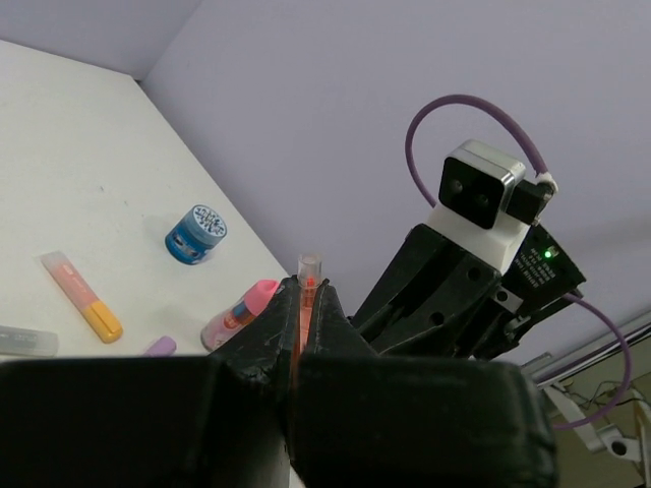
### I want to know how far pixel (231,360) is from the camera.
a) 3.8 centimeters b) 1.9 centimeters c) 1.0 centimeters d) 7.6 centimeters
d

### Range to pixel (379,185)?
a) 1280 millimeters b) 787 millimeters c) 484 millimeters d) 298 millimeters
b

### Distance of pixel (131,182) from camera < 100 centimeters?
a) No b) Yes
b

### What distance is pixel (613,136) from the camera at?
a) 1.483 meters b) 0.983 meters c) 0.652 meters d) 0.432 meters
c

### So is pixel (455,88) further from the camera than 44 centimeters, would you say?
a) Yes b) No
a

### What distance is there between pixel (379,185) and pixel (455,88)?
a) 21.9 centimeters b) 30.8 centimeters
a

